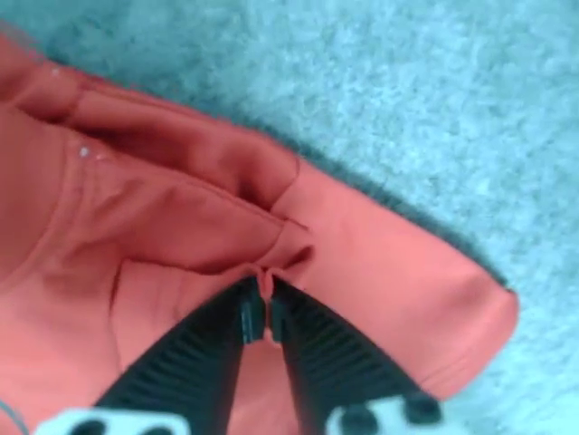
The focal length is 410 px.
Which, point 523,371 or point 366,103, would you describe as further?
point 523,371

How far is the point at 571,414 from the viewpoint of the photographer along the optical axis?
0.599 ft

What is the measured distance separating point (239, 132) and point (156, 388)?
62 millimetres

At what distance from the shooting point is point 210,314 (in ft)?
0.363

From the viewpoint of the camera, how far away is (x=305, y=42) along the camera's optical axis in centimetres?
10.1

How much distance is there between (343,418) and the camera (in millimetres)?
74

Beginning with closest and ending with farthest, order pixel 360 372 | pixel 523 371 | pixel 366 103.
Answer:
pixel 360 372 < pixel 366 103 < pixel 523 371

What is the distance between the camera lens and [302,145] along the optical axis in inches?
4.47

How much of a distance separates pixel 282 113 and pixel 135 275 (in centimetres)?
6.3

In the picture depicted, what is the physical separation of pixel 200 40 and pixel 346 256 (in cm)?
7.2

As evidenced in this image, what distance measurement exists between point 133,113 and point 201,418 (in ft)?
0.222

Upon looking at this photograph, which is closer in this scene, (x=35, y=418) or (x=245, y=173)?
(x=245, y=173)

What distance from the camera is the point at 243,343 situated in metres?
0.119

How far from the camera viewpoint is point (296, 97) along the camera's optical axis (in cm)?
10.8

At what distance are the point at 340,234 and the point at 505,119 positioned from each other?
0.056 metres

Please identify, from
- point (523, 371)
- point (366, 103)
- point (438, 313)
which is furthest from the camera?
point (523, 371)

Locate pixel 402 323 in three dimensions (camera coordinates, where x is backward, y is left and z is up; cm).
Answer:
(-13.4, -3.7, -3.4)

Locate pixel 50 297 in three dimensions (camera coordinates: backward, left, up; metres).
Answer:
(-0.115, 0.066, -0.022)

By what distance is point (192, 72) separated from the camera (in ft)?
0.338

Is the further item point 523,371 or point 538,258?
point 523,371

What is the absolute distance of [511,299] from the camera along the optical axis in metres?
0.124

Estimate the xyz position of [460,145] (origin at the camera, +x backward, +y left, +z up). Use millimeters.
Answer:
(-117, -49, 21)

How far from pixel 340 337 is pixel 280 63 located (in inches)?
2.76
